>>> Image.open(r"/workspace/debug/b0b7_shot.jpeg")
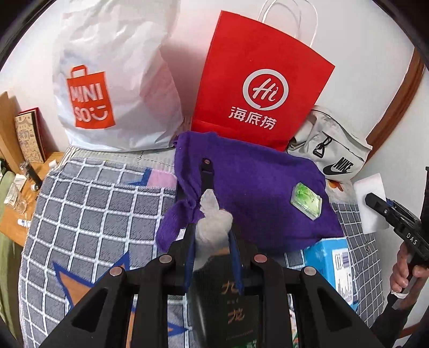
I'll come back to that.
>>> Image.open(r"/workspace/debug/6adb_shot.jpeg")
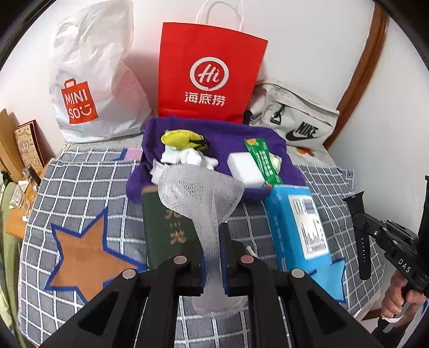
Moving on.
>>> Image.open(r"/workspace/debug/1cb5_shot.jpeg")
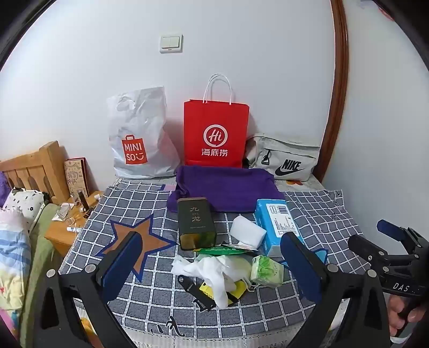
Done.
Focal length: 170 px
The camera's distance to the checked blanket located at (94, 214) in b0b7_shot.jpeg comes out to 7.9 in.
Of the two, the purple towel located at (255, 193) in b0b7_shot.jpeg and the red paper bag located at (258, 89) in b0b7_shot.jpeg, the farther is the purple towel.
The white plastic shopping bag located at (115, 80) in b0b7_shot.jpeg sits 5.6 in from the camera.
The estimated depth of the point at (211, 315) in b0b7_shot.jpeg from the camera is 4.9 in.
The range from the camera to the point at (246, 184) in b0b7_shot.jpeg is 12.3 in.
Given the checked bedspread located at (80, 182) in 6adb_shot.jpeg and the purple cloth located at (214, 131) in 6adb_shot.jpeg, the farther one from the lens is the purple cloth.
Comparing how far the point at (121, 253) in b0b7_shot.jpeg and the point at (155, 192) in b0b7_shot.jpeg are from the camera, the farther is the point at (155, 192) in b0b7_shot.jpeg.
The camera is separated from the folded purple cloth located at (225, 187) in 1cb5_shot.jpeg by 22.8 in.
